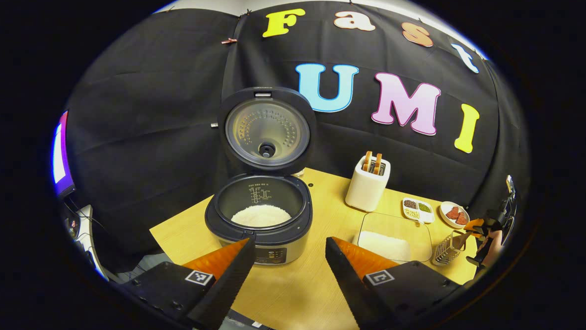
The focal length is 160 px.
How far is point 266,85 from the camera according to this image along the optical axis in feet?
2.72

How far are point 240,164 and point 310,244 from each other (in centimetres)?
31.0

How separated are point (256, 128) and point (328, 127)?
501 mm

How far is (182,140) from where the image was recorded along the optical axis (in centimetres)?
74.9

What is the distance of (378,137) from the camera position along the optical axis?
67.4 centimetres

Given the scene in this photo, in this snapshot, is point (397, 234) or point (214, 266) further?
point (397, 234)

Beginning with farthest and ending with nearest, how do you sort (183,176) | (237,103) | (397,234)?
(183,176), (397,234), (237,103)

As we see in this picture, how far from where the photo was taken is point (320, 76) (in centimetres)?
68.8

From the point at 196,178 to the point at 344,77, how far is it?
1.08 metres

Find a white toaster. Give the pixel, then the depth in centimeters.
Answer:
(368, 185), 46.4 centimeters

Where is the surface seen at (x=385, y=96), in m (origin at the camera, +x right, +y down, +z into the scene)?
(0.430, -0.365, 0.587)

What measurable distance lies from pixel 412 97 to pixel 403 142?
0.26 m

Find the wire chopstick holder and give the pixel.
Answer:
(447, 249)

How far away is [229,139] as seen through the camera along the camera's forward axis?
1.231 ft

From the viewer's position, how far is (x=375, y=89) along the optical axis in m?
0.59

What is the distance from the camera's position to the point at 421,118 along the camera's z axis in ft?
1.74

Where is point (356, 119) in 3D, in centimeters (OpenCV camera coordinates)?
(30.4, -25.2, 69.2)

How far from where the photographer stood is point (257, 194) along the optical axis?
1.452ft

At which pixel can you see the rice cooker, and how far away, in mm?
(258, 229), 249 mm

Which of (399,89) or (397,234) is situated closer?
(397,234)
